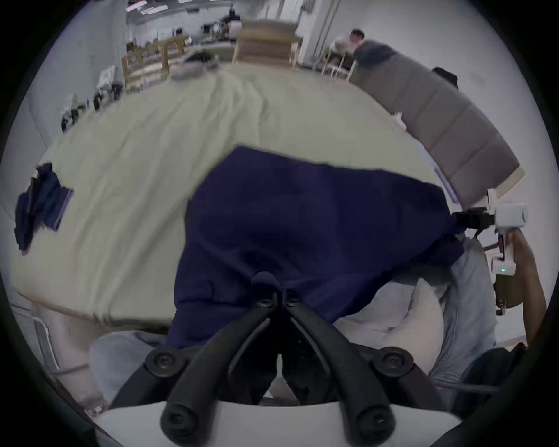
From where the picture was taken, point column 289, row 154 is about 271 millimetres away.
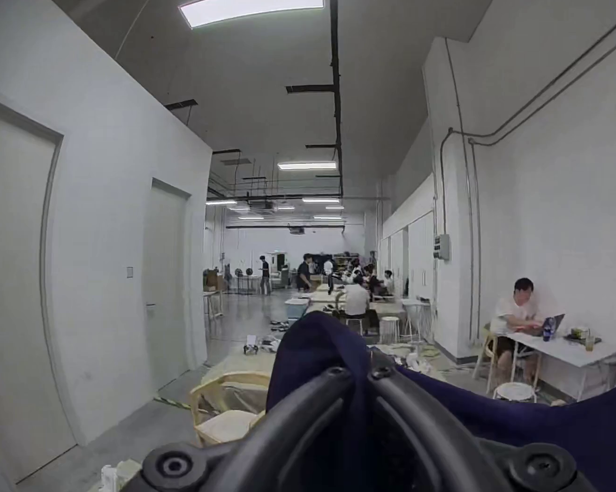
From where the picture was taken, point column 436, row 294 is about 3947 millimetres away.
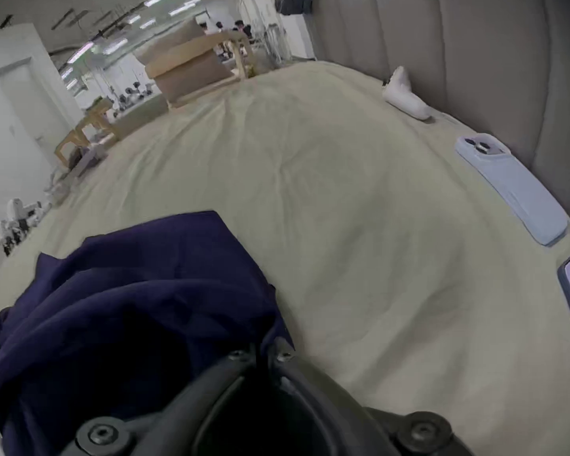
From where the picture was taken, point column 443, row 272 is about 125 millimetres away.
